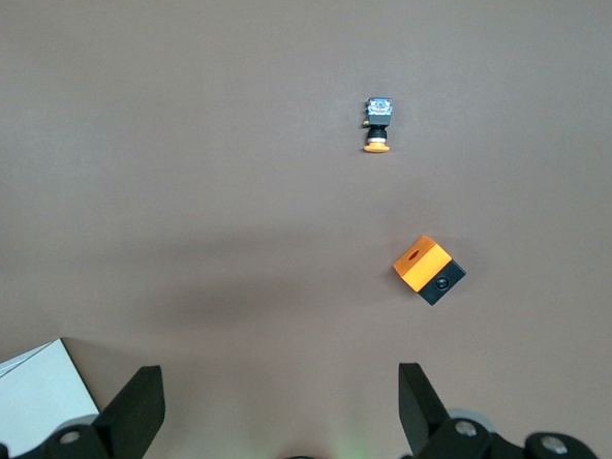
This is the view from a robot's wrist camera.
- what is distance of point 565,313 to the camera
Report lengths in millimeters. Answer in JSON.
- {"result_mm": 662}
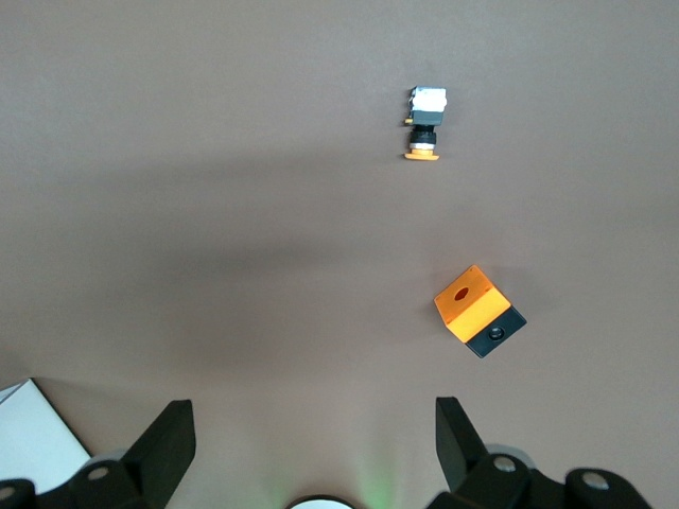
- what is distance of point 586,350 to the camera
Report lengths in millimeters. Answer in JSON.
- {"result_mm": 573}
